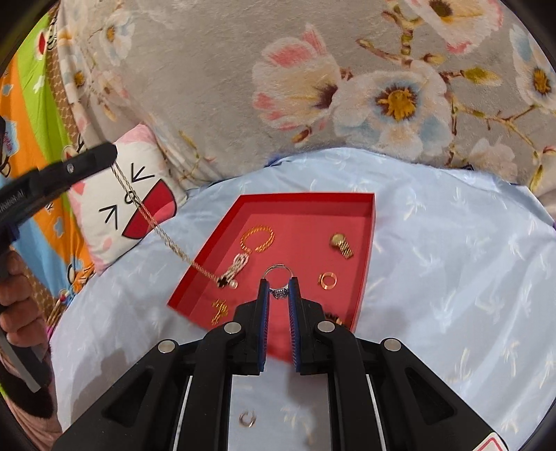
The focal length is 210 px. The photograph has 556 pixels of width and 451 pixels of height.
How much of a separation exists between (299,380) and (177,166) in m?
0.645

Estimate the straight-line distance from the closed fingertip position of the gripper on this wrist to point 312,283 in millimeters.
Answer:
157

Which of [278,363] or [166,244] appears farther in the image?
[166,244]

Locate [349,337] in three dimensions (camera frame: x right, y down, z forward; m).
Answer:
(0.027, 0.040, 0.072)

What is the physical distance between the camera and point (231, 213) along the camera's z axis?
379 mm

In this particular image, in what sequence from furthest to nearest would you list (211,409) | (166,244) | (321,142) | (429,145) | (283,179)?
(166,244) > (283,179) > (321,142) > (429,145) > (211,409)

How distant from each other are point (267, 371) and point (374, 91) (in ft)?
1.368

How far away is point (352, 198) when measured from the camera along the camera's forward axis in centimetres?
30.5

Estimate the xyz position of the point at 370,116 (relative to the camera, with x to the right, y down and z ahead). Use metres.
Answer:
(0.155, -0.199, 0.302)

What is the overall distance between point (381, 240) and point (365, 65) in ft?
0.876

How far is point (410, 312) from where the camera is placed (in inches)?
8.07

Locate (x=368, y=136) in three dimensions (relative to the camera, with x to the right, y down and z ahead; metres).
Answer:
(0.161, -0.175, 0.339)

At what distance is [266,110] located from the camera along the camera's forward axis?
1.189ft

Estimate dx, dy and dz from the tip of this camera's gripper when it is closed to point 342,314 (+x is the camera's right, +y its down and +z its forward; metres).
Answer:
(0.073, 0.059, 0.104)

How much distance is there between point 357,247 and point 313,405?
212 millimetres

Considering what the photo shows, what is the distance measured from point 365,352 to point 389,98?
13.71 inches

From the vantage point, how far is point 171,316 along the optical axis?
30.4 cm

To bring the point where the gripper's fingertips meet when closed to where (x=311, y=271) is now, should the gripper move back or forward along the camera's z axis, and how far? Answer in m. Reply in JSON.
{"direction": "forward", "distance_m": 0.162}

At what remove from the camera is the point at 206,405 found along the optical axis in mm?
43

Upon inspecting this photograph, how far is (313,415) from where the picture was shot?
0.159 metres

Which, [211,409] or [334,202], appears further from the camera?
[334,202]

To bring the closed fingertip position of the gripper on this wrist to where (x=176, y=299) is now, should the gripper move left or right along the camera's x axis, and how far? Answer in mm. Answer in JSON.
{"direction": "left", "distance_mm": 150}

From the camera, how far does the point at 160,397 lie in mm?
42

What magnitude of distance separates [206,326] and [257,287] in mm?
95

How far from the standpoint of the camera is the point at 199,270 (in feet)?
1.038

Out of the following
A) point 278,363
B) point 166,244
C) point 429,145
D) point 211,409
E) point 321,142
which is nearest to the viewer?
point 211,409

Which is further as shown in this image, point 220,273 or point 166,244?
point 166,244
